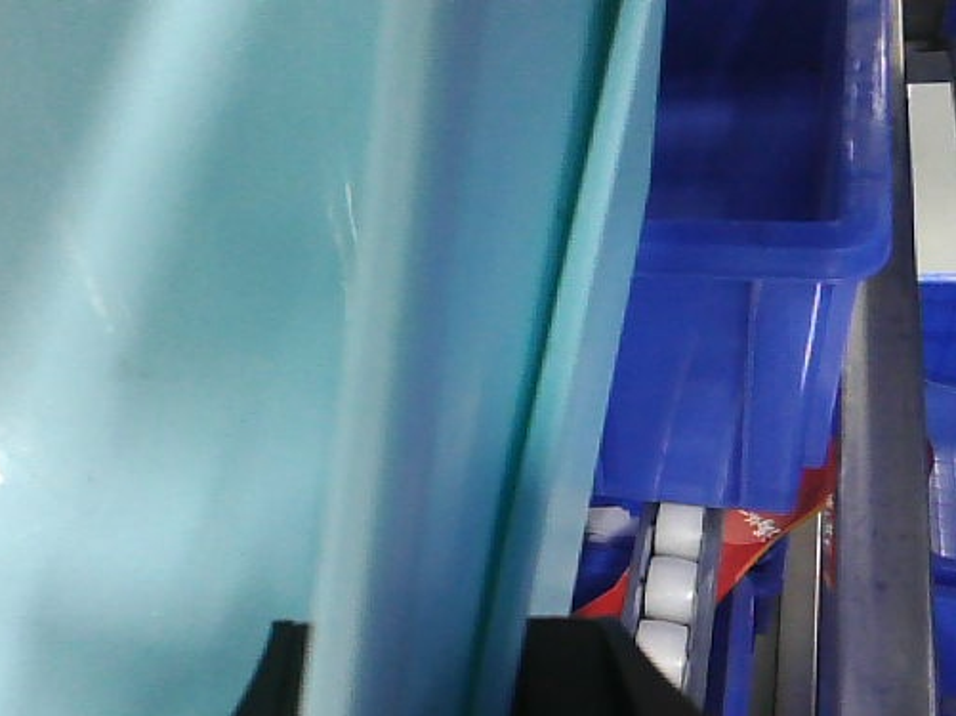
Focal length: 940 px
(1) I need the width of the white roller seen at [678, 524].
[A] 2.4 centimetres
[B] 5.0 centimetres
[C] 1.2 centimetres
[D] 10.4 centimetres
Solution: [A]
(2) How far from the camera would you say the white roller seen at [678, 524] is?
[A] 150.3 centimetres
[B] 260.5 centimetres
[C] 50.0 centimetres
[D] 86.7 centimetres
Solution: [C]
